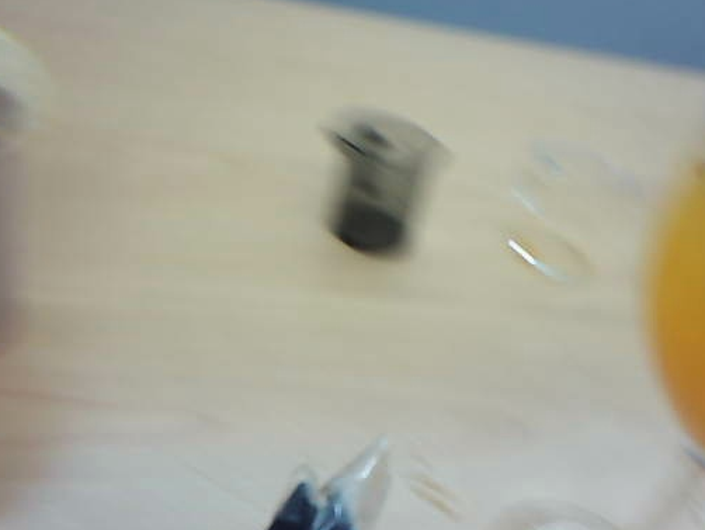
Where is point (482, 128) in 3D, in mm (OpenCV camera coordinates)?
(114, -120, 556)

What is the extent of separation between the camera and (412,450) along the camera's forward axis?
0.270 m

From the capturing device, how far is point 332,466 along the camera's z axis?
10.10 inches

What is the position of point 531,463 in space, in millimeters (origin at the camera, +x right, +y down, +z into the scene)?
(78, 86, 277)

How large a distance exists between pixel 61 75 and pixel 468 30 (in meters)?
0.481

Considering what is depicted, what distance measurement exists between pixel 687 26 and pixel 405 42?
0.385 m

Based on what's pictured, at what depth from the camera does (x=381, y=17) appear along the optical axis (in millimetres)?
746

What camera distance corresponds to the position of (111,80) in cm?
47.9

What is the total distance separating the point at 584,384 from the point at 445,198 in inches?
6.74

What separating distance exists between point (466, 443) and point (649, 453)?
9.1 centimetres

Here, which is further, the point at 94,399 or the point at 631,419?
the point at 631,419

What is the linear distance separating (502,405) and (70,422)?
0.608 ft

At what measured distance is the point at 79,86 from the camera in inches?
18.22

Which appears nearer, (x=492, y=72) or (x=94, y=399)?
(x=94, y=399)

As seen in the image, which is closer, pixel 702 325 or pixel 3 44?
pixel 702 325

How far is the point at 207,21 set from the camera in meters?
0.618

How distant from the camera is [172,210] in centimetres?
37.0

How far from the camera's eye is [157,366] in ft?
0.915

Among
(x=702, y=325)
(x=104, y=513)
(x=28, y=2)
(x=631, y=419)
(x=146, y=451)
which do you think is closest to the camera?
(x=702, y=325)

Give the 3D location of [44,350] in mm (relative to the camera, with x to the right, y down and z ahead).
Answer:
(-128, 36, 273)

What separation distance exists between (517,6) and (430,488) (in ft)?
2.157

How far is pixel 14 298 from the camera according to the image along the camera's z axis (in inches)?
10.60

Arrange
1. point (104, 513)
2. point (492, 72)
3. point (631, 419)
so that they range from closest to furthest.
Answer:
point (104, 513)
point (631, 419)
point (492, 72)
